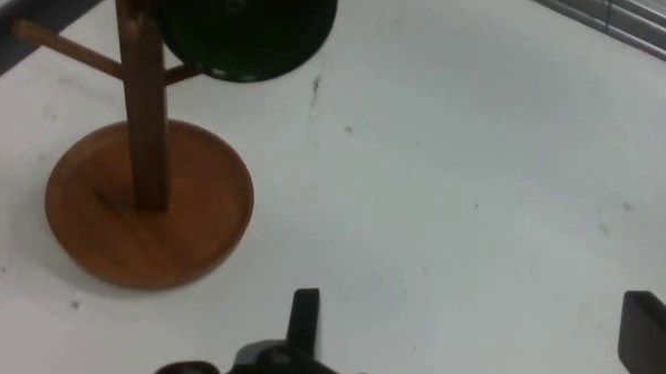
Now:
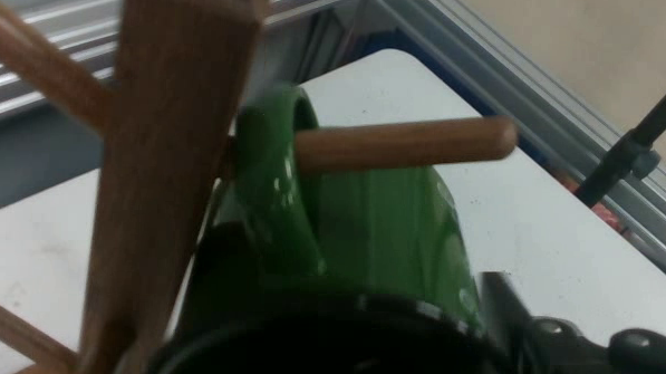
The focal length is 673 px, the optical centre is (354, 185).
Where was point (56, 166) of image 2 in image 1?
hidden
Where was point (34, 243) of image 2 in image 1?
[49, 80]
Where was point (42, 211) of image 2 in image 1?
[46, 60]
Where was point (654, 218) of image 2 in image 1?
out of view
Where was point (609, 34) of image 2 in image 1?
out of view
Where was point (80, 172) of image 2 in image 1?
hidden
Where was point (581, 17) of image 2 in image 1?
out of view
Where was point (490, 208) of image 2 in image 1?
out of view
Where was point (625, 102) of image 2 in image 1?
out of view
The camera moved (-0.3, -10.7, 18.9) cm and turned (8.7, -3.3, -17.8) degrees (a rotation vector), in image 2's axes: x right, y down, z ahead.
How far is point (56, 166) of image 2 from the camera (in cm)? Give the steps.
Match in image 1: hidden, so can't triangulate
Depth by eye ≈ 81.2 cm
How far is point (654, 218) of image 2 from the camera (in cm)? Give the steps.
Match in image 1: out of view, so can't triangulate
Depth by eye ≈ 81.0 cm
